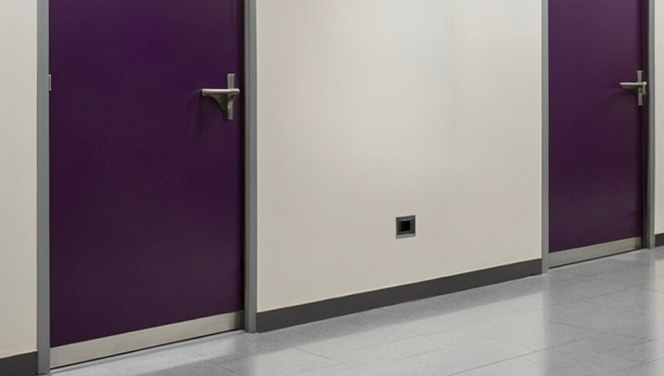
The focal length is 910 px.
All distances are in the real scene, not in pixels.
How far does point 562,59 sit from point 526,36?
42cm

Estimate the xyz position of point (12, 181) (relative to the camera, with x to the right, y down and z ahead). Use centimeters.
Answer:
(-114, -2, 319)

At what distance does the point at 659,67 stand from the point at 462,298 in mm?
2591

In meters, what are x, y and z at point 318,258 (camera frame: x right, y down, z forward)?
(-0.07, 0.32, 4.18)

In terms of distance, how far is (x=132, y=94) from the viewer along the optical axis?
11.6 feet

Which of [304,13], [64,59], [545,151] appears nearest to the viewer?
[64,59]

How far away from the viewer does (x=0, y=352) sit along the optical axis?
320 centimetres

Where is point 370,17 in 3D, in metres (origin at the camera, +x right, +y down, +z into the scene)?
(0.18, -0.82, 4.35)

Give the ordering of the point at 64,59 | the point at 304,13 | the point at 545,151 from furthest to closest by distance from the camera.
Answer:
the point at 545,151 → the point at 304,13 → the point at 64,59

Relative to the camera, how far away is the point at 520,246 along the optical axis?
5238 millimetres

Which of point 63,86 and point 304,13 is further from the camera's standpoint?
point 304,13

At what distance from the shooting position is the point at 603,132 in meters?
5.82

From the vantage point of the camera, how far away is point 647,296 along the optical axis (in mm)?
4792

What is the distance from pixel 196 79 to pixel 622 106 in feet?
10.8

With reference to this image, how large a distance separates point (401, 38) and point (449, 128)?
22.9 inches

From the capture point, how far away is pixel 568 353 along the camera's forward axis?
3707 millimetres

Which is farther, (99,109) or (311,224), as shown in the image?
(311,224)

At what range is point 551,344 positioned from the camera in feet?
12.6

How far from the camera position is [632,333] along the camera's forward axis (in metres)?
4.02

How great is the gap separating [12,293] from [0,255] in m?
0.15

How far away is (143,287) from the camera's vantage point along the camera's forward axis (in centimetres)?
363

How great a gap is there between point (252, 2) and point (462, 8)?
4.71 ft

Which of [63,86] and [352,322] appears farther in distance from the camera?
[352,322]
